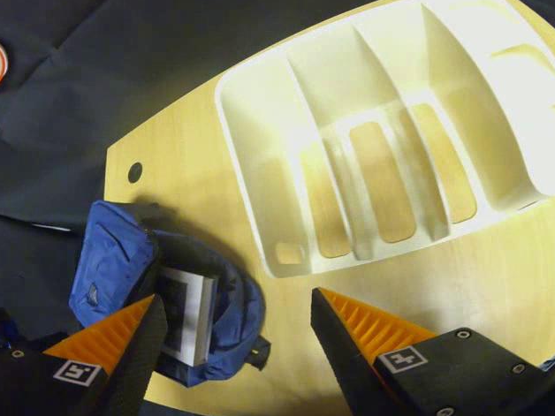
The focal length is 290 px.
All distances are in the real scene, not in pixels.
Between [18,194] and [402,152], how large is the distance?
36.80 inches

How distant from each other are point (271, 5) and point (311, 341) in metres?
0.587

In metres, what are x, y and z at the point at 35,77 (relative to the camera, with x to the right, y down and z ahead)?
(-0.437, -0.268, 0.328)

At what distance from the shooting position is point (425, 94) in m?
0.336

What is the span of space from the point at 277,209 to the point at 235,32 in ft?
1.201

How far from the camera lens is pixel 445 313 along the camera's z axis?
290 millimetres

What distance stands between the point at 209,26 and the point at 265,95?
21.7 centimetres

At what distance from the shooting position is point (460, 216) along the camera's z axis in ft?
0.995

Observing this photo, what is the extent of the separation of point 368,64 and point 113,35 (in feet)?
1.263

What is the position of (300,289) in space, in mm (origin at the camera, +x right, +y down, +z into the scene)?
(36, 129, 385)

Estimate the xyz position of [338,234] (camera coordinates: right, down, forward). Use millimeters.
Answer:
(83, 41, 377)

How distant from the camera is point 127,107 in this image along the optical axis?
54.5 centimetres

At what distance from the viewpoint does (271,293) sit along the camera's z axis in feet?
1.323

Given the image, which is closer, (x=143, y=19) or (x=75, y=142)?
(x=143, y=19)

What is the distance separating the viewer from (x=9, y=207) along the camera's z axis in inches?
22.51

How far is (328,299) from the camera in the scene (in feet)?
0.464

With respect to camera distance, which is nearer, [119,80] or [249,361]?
[249,361]

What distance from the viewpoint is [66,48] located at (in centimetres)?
29.6

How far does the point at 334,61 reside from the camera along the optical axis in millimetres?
274

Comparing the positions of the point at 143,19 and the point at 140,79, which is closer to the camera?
the point at 143,19

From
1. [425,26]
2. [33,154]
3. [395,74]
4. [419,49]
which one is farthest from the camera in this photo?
[33,154]

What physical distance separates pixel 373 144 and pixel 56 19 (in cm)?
51.2

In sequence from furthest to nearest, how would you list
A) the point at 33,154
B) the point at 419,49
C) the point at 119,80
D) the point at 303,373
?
the point at 33,154
the point at 119,80
the point at 303,373
the point at 419,49
